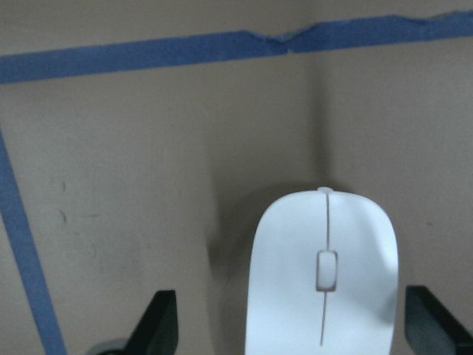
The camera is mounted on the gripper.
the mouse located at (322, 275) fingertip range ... 1.8 centimeters
